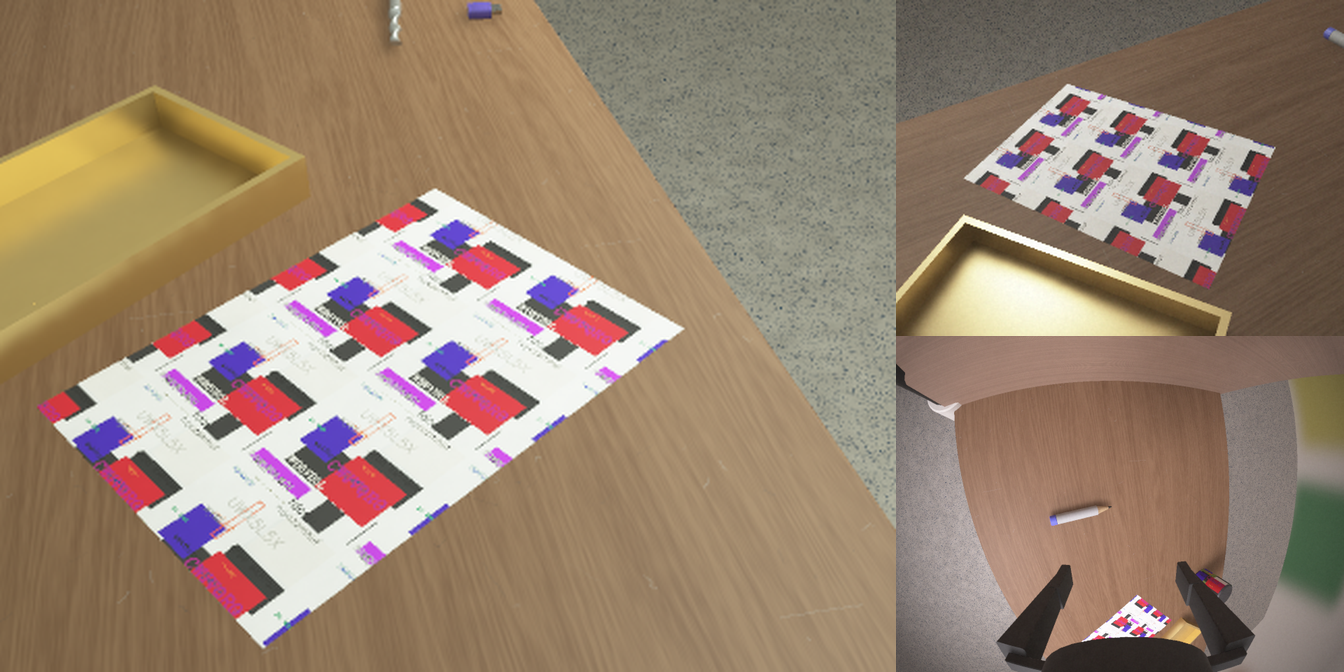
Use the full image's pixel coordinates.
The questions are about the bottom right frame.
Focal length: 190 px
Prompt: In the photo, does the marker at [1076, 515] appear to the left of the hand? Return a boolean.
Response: true

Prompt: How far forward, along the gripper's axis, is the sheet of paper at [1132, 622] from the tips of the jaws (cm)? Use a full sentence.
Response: In the pointing direction, the distance still to close between the jaws and the sheet of paper at [1132, 622] is 26.5 cm.

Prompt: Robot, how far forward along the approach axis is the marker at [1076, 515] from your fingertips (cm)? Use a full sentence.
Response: Measured along the approach axis, the fingertips are short of the marker at [1076, 515] by 19.1 cm.

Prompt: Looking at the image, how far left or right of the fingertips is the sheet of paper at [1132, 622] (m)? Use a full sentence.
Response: For the fingers to line up with the sheet of paper at [1132, 622], the hand should shift 0.031 m right.

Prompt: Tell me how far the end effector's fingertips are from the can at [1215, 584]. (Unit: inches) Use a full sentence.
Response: The can at [1215, 584] sits 16.7 in from the gripper's fingertips.

